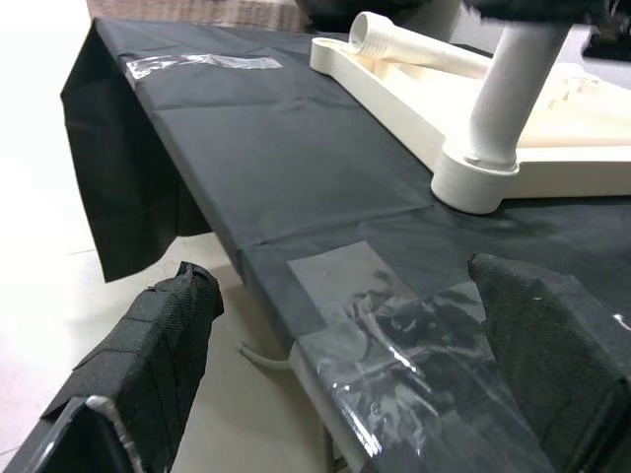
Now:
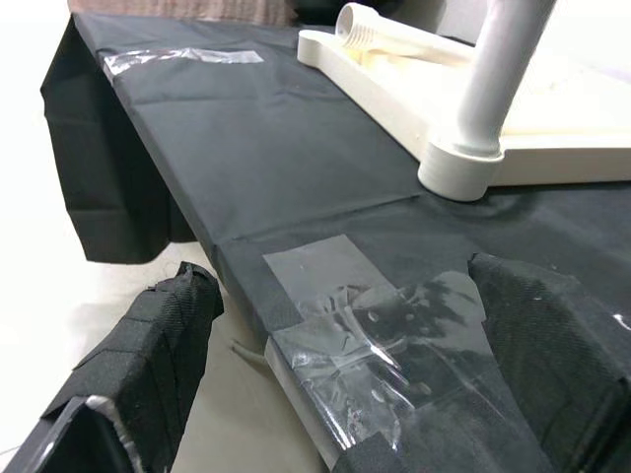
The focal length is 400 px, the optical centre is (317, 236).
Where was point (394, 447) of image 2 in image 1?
[419, 454]
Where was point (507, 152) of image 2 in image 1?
[522, 164]
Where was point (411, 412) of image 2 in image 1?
[436, 420]
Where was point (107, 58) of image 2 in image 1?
[130, 63]
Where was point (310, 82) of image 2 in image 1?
[324, 89]
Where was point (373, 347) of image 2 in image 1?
[396, 354]
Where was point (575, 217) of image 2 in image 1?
[592, 229]
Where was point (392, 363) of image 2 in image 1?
[416, 370]
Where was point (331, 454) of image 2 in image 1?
[357, 459]
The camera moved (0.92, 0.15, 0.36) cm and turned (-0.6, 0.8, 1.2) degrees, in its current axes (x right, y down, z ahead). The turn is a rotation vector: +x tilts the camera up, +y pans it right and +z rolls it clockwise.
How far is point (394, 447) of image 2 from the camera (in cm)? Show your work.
In image 1: (419, 454)
Lens distortion: small
With the camera's turn undone = (419, 454) rotated by (0.6, -0.8, -1.2) degrees = (417, 446)
Parallax in x = 417 − 394 = 23 px
Pixels from centre = 417 − 317 = 100 px
Depth = (focal length × move right − pixels from centre × move ahead) ÷ parallax = (400 × 0.92 − 100 × 0.36) ÷ 23 = (368 − 36) ÷ 23 = 332 ÷ 23 = 14.4 cm
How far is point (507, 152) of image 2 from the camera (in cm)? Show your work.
In image 1: (522, 164)
Lens distortion: small
With the camera's turn undone = (522, 164) rotated by (0.6, -0.8, -1.2) degrees = (514, 156)
Parallax in x = 514 − 507 = 7 px, too small to triangulate
Estimated depth ≈ 28.1 cm
